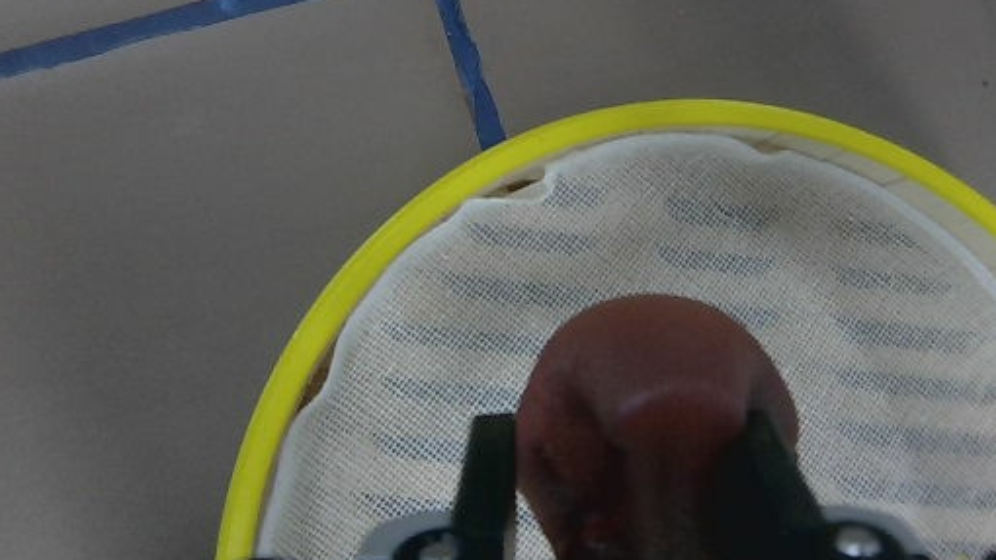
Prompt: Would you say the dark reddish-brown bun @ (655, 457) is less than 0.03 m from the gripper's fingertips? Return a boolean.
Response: True

